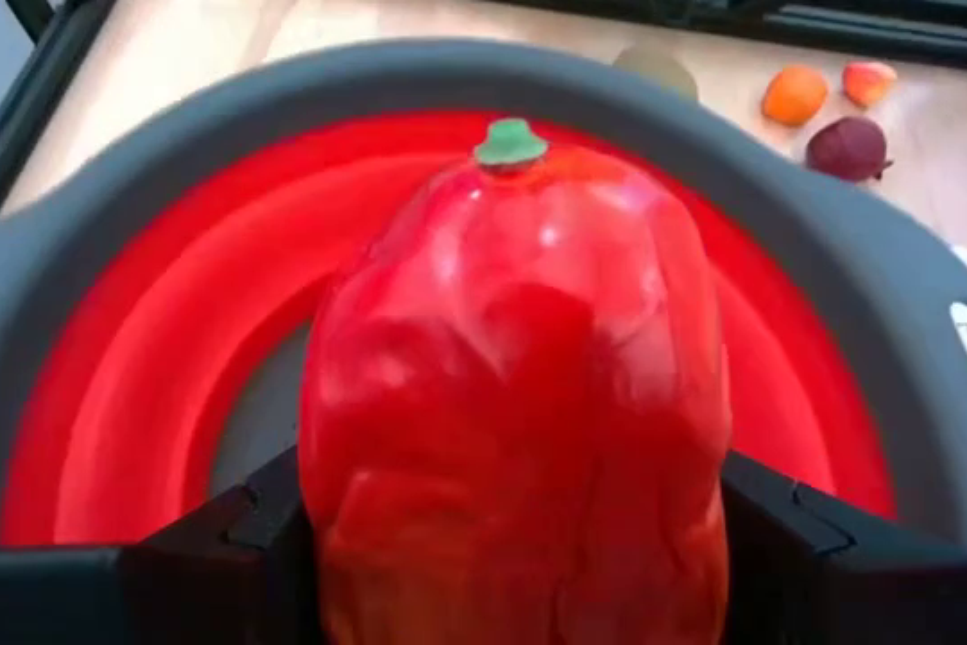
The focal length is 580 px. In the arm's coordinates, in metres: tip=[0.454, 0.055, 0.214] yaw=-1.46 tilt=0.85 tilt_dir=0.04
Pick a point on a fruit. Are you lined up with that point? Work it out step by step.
Fruit: pixel (520, 395)
Where the gripper would land if it went straight down: (497, 429)
Offset right in the image ≈ -0.005 m (measured parallel to the ground, though from here the point appears right of the landing spot)
Offset up in the image ≈ -0.011 m (measured parallel to the ground, though from here the point appears above the landing spot)
Image right, in the arm's axes = (cos(yaw), sin(yaw)) = (cos(-1.46), sin(-1.46)) = (0.111, -0.994)
Image up, in the arm's axes = (-sin(yaw), cos(yaw)) = (0.994, 0.111)
Move = offset right · image right + offset up · image up = -0.005 · (0.111, -0.994) + (-0.011) · (0.994, 0.111) = (-0.011, 0.004) m
Goal = tip + move = (0.454, 0.055) + (-0.011, 0.004) = (0.443, 0.059) m
Distance to move = √((-0.011)² + 0.004²) = 0.012 m
Lined up (within 0.02 m)? 0.012 < 0.02, so yes
